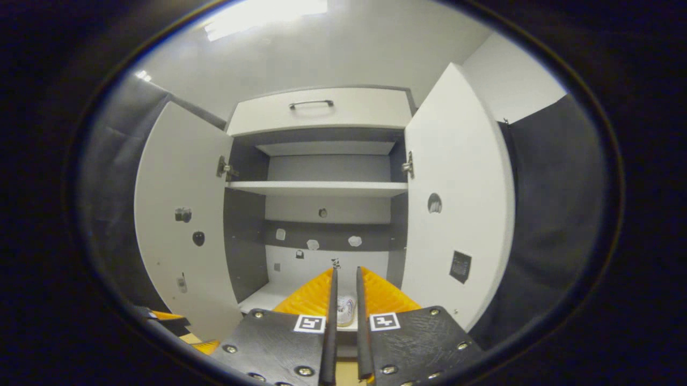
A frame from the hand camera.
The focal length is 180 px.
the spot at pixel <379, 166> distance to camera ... 62.7 cm
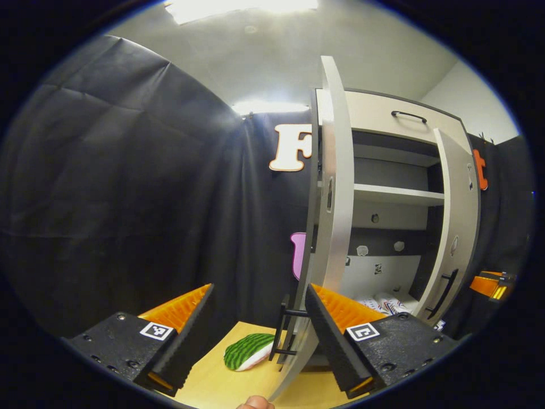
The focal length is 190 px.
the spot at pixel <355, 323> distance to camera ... 7.6 cm
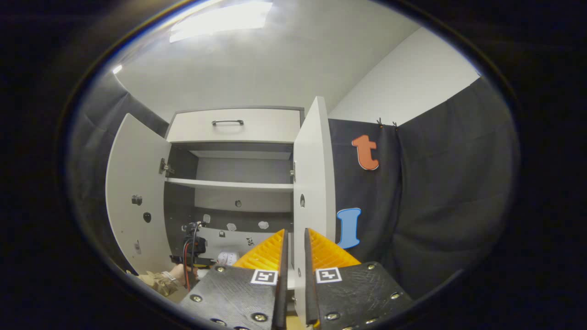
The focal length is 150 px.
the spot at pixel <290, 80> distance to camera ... 157.7 cm
